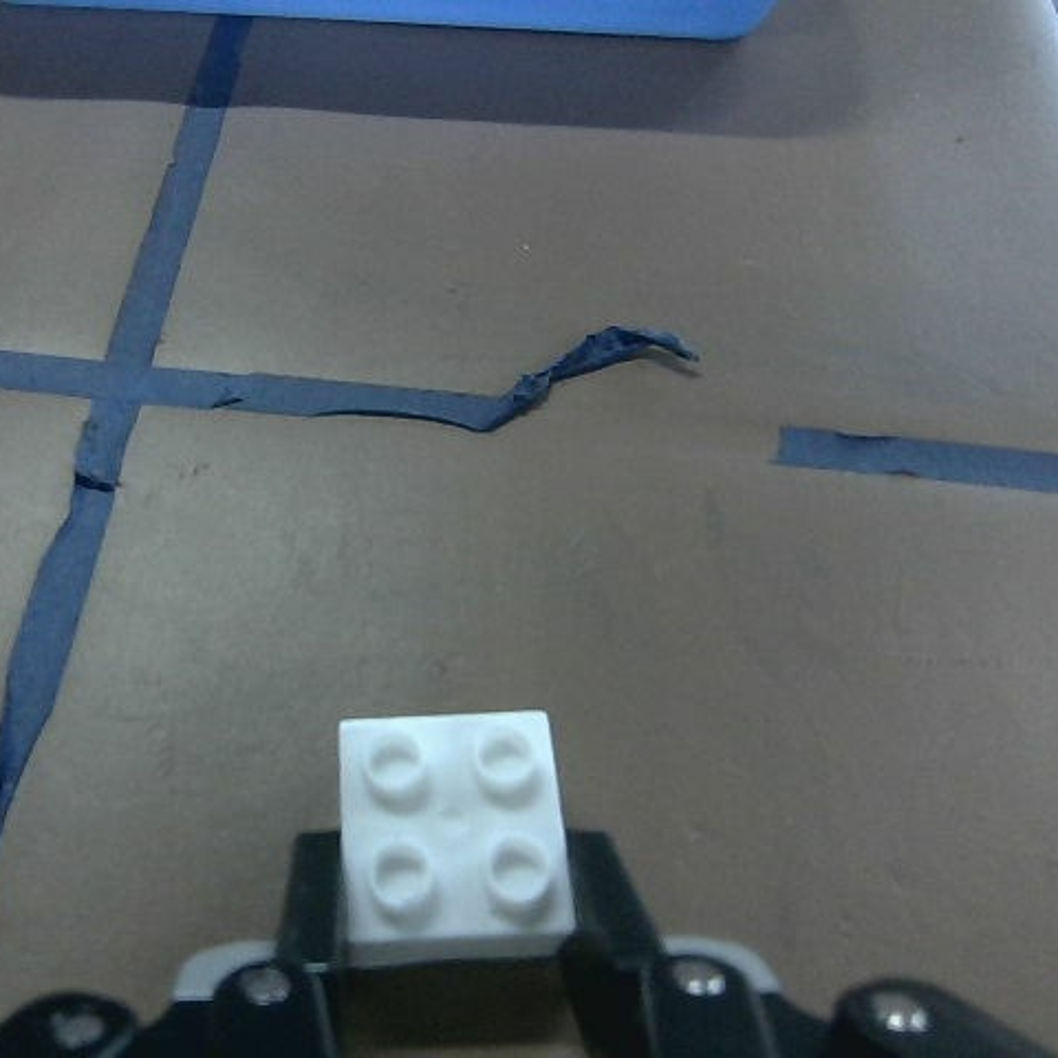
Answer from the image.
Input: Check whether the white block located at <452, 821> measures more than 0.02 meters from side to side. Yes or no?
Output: yes
